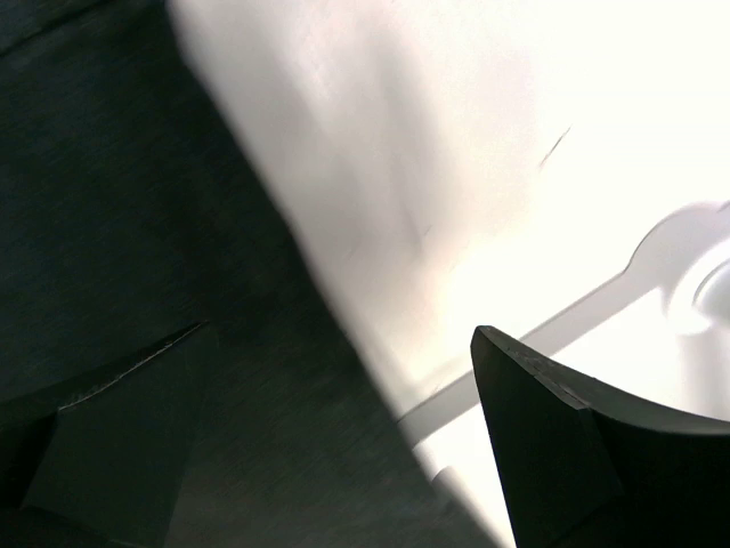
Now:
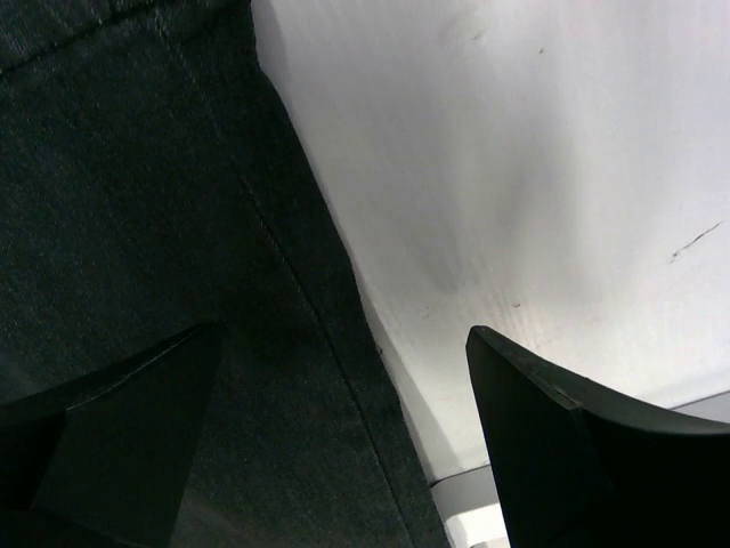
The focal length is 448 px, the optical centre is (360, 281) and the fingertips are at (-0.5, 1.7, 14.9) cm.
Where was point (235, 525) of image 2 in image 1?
[232, 508]
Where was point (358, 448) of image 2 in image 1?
[332, 404]
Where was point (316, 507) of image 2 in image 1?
[308, 467]
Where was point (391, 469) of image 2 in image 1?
[367, 418]
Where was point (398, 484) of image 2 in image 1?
[377, 429]
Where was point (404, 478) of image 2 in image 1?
[381, 423]
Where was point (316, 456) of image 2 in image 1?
[296, 419]
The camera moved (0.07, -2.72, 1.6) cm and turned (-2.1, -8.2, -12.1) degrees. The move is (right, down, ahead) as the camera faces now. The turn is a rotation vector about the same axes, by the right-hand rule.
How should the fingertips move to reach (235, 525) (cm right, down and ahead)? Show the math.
In image 1: (232, 508)
Lens distortion: small
Without the rotation = (232, 508) rotated by (2.1, 8.2, 12.1) degrees = (260, 457)
Disparity in y = 457 - 525 = -68 px
Pixels from centre = 457 - 281 = 176 px
Depth = (focal length × move down - pixels from centre × move ahead) / disparity = (448 × (-2.72) - 176 × 1.6) / (-68) = (-1218.56 - 281.6) / (-68) = -1500.16 / (-68) = 22.1 cm
Right of the camera ≈ -6.2 cm
Down from the camera ≈ 12.2 cm
Offset = (right, down, depth) - fingertips = (-6.2, 12.2, 22.1) - (-0.5, 1.7, 14.9) = (-5.7, 10.5, 7.2) cm
Would the fingertips close on that exact spot? no
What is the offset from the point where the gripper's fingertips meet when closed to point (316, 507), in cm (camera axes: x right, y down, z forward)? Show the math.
In image 1: (308, 467)
Lens distortion: small
Without the rotation = (308, 467) rotated by (2.1, 8.2, 12.1) degrees = (337, 438)
Disparity in y = 438 - 507 = -69 px
Pixels from centre = 438 - 281 = 157 px
Depth = (focal length × move down - pixels from centre × move ahead) / disparity = (448 × (-2.72) - 157 × 1.6) / (-69) = (-1218.56 - 251.2) / (-69) = -1469.76 / (-69) = 21.3 cm
Right of the camera ≈ -2.1 cm
Down from the camera ≈ 10.9 cm
Offset = (right, down, depth) - fingertips = (-2.1, 10.9, 21.3) - (-0.5, 1.7, 14.9) = (-1.6, 9.2, 6.4) cm
Would the fingertips close on that exact spot? no
